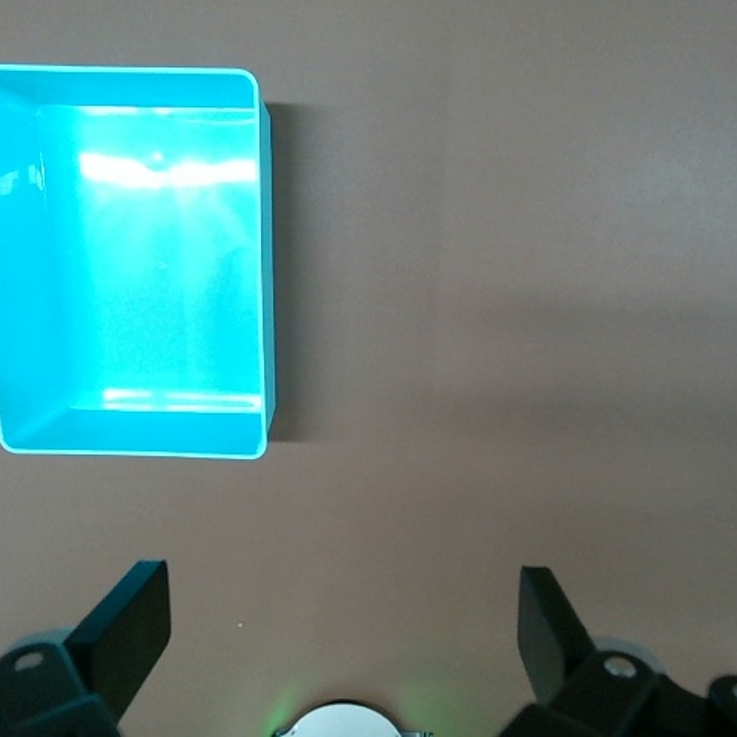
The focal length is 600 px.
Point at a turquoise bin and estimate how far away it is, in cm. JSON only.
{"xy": [120, 183], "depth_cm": 56.8}
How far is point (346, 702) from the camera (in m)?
0.71
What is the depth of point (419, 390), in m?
0.62
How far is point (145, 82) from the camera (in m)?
0.48
